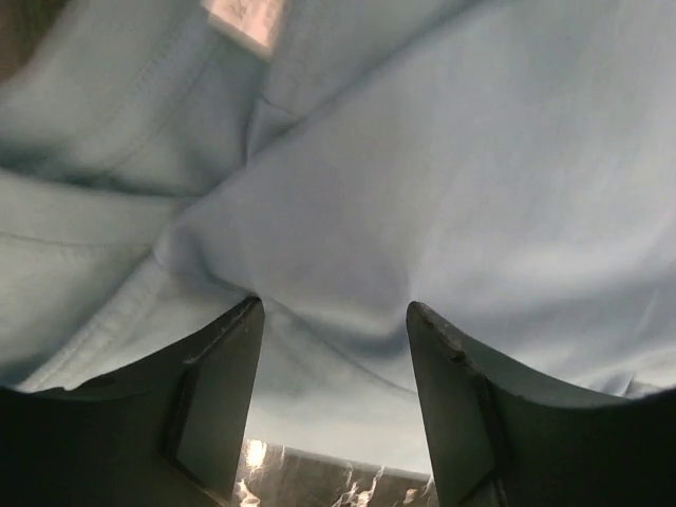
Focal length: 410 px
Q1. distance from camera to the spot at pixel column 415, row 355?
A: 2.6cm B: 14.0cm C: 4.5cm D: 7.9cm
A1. B: 14.0cm

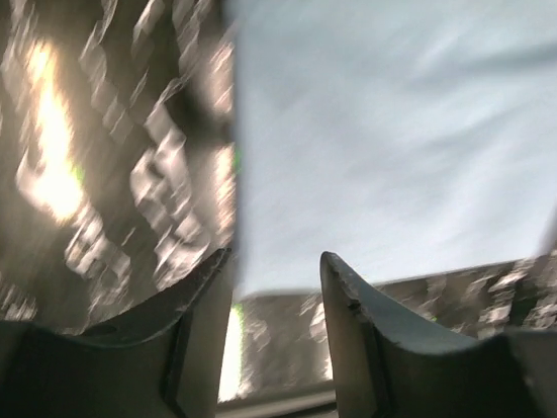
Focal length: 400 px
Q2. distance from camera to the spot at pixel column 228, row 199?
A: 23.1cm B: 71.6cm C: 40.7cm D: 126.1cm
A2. A: 23.1cm

